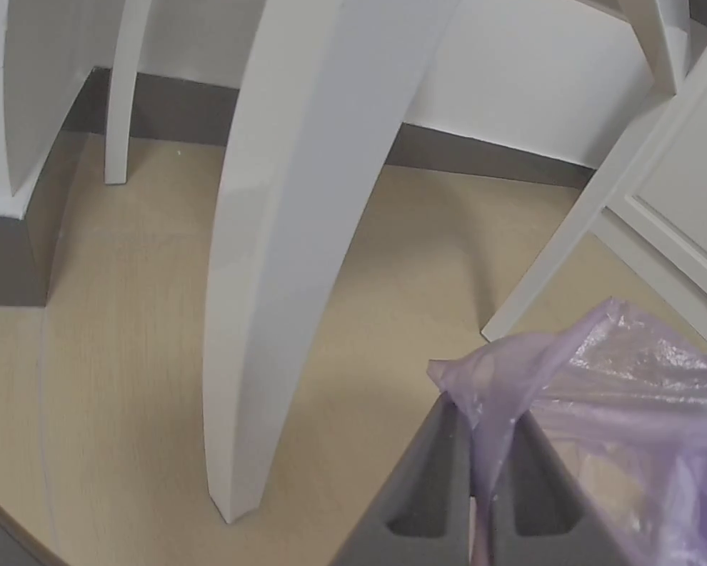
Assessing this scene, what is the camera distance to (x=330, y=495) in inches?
10.92

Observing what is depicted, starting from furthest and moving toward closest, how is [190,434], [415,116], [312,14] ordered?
[415,116] > [190,434] > [312,14]

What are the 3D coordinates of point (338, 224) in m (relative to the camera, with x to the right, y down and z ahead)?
(-0.004, -0.013, 0.084)

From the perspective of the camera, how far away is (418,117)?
64.4cm

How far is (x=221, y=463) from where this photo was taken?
17.7 centimetres

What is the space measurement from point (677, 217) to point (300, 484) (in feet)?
2.961

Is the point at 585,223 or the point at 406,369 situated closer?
the point at 585,223

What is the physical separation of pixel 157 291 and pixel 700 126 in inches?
40.16

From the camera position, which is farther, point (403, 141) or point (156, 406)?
point (403, 141)

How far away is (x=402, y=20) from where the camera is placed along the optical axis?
52mm

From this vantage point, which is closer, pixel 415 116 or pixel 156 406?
pixel 156 406

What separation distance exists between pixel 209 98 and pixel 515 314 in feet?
1.639

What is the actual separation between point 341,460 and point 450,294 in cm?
27.0

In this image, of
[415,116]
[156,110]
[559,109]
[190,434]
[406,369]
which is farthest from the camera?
[559,109]

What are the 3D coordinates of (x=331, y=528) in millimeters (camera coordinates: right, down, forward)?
(-26, 179, 260)

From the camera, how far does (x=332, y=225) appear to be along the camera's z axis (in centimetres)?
8.3

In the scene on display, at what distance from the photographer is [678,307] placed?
2.192 ft

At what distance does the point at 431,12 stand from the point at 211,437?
0.183 meters

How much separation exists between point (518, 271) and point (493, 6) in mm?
484

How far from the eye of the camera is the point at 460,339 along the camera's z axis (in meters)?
0.436

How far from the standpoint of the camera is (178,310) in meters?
0.347

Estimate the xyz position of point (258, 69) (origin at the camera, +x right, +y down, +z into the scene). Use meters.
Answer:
(-0.020, -0.039, 0.065)

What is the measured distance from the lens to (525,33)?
563 millimetres
